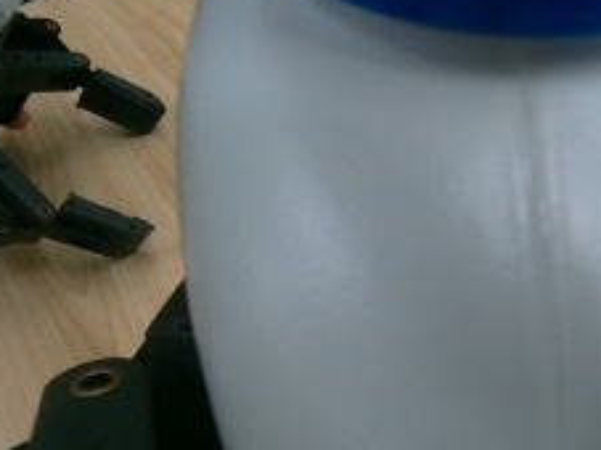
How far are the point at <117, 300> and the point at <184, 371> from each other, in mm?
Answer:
201
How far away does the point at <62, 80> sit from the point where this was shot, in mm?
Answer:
309
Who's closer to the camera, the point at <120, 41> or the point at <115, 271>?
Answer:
point at <115, 271>
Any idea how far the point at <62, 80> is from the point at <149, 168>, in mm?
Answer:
59
